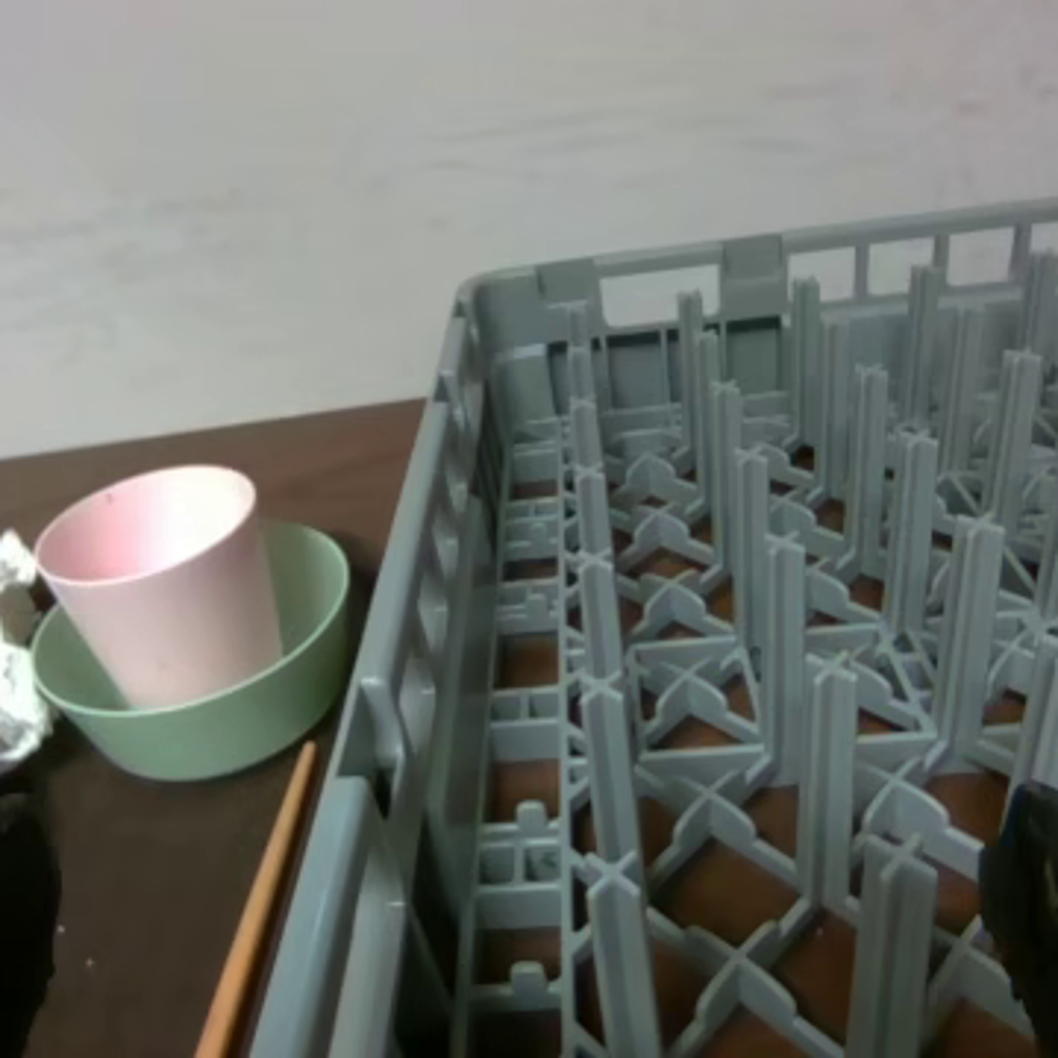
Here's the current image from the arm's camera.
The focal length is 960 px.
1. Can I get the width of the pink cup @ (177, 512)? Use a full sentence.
The real width of the pink cup @ (177, 512) is roughly 6.4 cm.
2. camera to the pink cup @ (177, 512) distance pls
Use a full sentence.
The z-distance from the camera to the pink cup @ (177, 512) is 35.2 cm.
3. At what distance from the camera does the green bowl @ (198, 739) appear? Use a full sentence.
The green bowl @ (198, 739) sits 31.6 cm from the camera.
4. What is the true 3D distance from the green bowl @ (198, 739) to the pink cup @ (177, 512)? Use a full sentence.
The segment joining the green bowl @ (198, 739) and the pink cup @ (177, 512) has a length of 8.6 cm.
